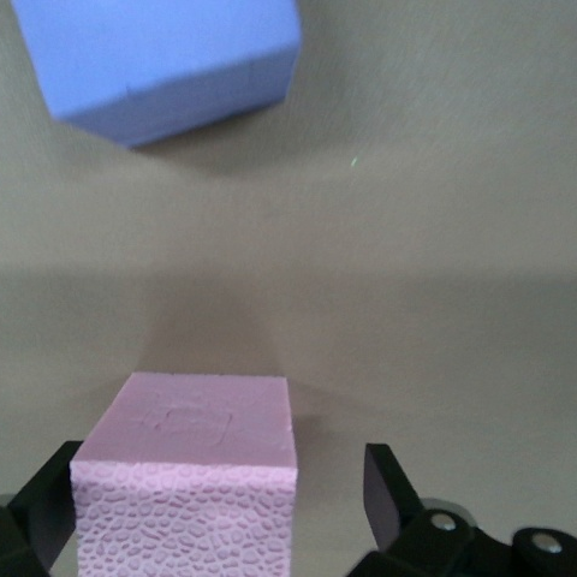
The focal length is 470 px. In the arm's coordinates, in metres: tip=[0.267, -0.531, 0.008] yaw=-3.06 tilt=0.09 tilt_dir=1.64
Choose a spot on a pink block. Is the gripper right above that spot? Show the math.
Pink block: pixel (184, 474)
Where the gripper would land: (226, 469)
Offset right in the image ~ -0.007 m
Offset up in the image ~ 0.025 m
Image right, in the arm's axes = (cos(yaw), sin(yaw)) = (cos(-3.06), sin(-3.06)) = (-0.997, -0.082)
Image up, in the arm's axes = (-sin(yaw), cos(yaw)) = (0.082, -0.997)
Move = offset right * image right + offset up * image up = -0.007 * (-0.997, -0.082) + 0.025 * (0.082, -0.997) = (0.009, -0.024) m
Goal = tip + move = (0.267, -0.531) + (0.009, -0.024) = (0.276, -0.555) m
Length of the move = sqrt(0.009**2 + (-0.024)**2) = 0.026 m
Lined up (within 0.02 m)? 0.026 >= 0.02, so no
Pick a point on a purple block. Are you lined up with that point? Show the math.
Purple block: pixel (134, 71)
Where the gripper would land: (226, 469)
Offset right in the image ~ -0.014 m
Offset up in the image ~ 0.121 m
Image right, in the arm's axes = (cos(yaw), sin(yaw)) = (cos(-3.06), sin(-3.06)) = (-0.997, -0.082)
Image up, in the arm's axes = (-sin(yaw), cos(yaw)) = (0.082, -0.997)
Move = offset right * image right + offset up * image up = -0.014 * (-0.997, -0.082) + 0.121 * (0.082, -0.997) = (0.024, -0.119) m
Goal = tip + move = (0.267, -0.531) + (0.024, -0.119) = (0.291, -0.650) m
Length of the move = sqrt(0.024**2 + (-0.119)**2) = 0.121 m
Lined up (within 0.02 m)? 0.121 >= 0.02, so no
